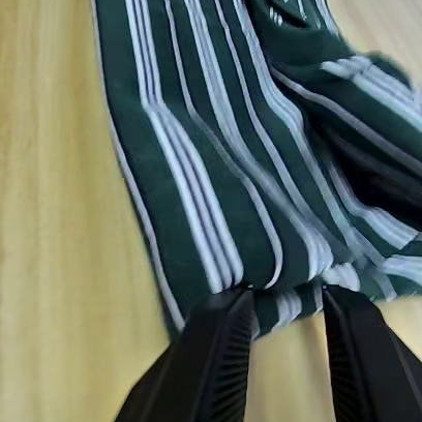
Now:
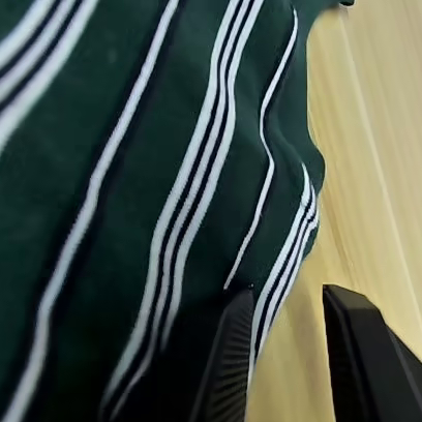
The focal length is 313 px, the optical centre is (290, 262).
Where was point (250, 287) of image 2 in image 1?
on the gripper
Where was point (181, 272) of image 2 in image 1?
moved
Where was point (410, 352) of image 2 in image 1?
on the gripper
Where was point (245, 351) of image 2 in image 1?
on the gripper
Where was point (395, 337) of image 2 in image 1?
on the gripper
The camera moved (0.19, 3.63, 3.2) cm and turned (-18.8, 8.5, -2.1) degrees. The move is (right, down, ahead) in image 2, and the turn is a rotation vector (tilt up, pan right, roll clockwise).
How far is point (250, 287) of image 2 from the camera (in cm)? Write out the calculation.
Match in image 1: it moves with the camera, so can't triangulate
Depth by eye ≈ 9.9 cm
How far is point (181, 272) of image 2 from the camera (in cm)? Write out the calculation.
Match in image 1: it moved, so can't triangulate
Depth by eye ≈ 8.4 cm
